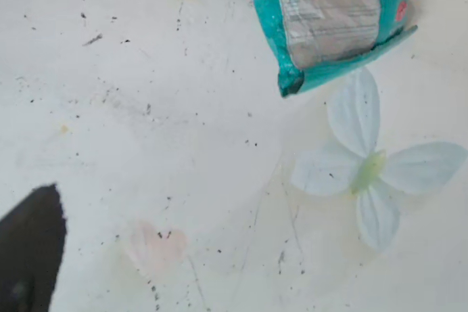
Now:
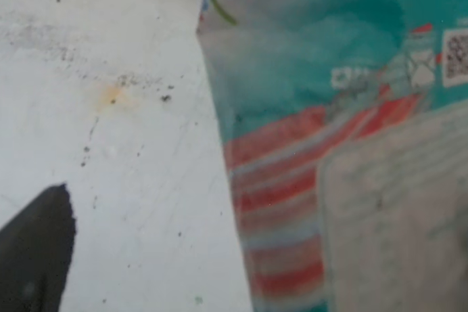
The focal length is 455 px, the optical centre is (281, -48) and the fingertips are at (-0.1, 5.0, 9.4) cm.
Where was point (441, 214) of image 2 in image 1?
out of view
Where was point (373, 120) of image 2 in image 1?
out of view
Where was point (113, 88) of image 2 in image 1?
out of view
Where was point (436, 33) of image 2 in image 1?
out of view
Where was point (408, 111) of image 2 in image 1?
out of view
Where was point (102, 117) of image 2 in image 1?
[184, 1]
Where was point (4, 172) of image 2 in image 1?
[139, 35]
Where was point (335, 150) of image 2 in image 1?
out of view
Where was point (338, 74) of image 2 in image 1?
out of view
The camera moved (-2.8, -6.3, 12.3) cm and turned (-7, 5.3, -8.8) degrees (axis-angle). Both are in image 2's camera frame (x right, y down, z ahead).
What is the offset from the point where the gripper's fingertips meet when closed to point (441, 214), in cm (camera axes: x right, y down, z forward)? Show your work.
Match in image 1: out of view, so can't triangulate
Depth by eye ≈ 8.5 cm
Right of the camera ≈ 3.0 cm
Down from the camera ≈ 4.6 cm
From the fingertips = (right, down, depth) - fingertips = (3.0, 4.6, 8.5) - (-0.1, 5.0, 9.4) = (3.1, -0.4, -0.9) cm
Between the fingers? maybe
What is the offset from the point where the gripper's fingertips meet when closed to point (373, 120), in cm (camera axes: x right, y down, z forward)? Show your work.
Match in image 1: out of view, so can't triangulate
Depth by eye ≈ 8.0 cm
Right of the camera ≈ 1.6 cm
Down from the camera ≈ 2.7 cm
From the fingertips = (right, down, depth) - fingertips = (1.6, 2.7, 8.0) - (-0.1, 5.0, 9.4) = (1.7, -2.3, -1.4) cm
Between the fingers? no
